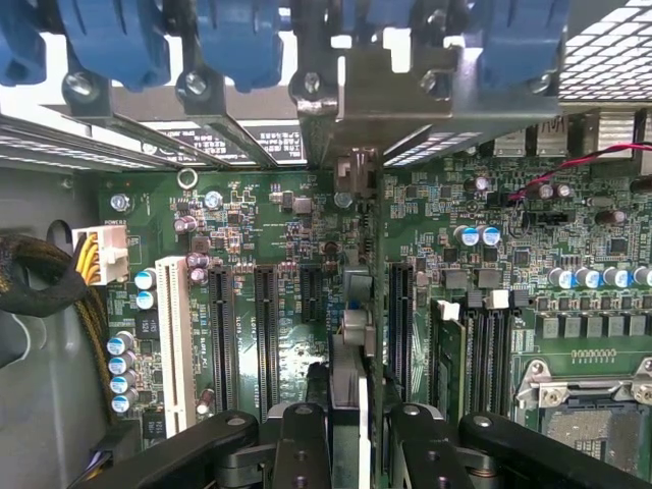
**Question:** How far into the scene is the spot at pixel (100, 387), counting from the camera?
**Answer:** The spot at pixel (100, 387) sits about 0.186 m away.

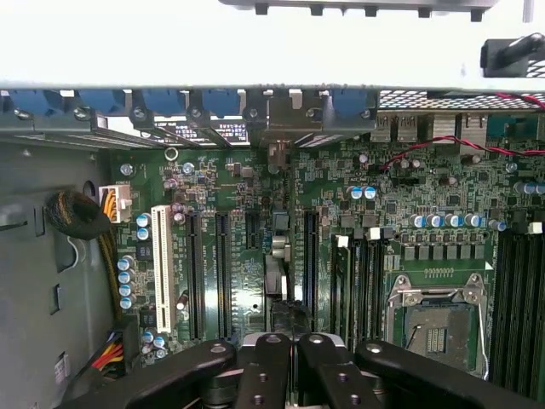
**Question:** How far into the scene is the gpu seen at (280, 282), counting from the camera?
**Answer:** The gpu seen at (280, 282) sits about 0.173 m away.

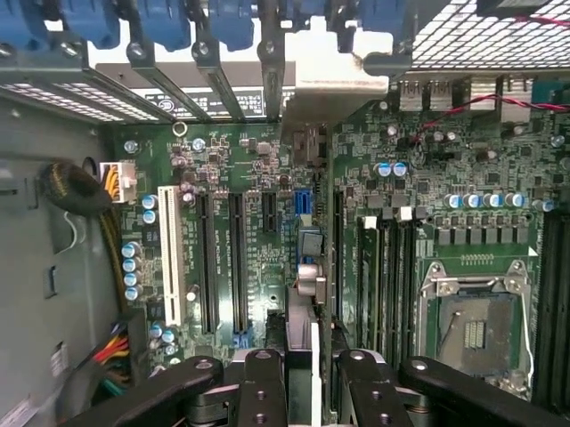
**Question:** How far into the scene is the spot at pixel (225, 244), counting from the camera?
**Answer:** The spot at pixel (225, 244) sits about 0.224 m away.

